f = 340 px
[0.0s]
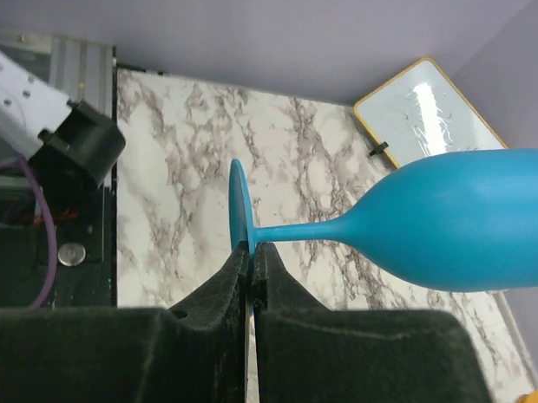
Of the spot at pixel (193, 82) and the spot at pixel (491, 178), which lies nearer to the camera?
spot at pixel (491, 178)

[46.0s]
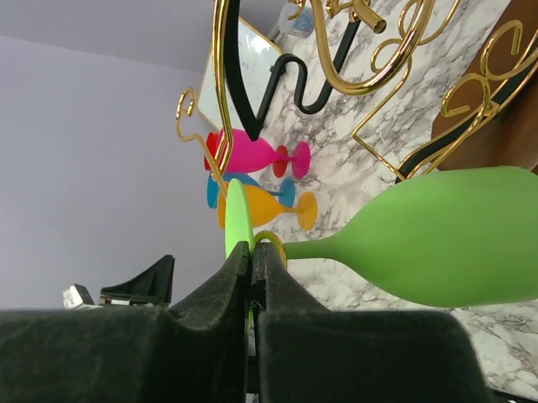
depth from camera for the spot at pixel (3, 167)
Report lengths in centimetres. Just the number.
77.6

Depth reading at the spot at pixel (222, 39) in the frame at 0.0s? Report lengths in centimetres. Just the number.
61.3

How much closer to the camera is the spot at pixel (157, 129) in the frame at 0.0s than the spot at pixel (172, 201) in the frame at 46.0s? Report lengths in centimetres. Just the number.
36.1

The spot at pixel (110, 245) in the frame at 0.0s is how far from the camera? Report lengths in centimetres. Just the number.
44.4

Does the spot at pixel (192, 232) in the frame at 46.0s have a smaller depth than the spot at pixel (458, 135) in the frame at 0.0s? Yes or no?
no

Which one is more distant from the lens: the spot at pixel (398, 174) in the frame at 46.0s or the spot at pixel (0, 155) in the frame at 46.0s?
spot at pixel (0, 155) in the frame at 46.0s

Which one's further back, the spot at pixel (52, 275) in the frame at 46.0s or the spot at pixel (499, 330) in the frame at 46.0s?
spot at pixel (52, 275) in the frame at 46.0s

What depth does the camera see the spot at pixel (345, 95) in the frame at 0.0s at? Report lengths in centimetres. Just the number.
81.0

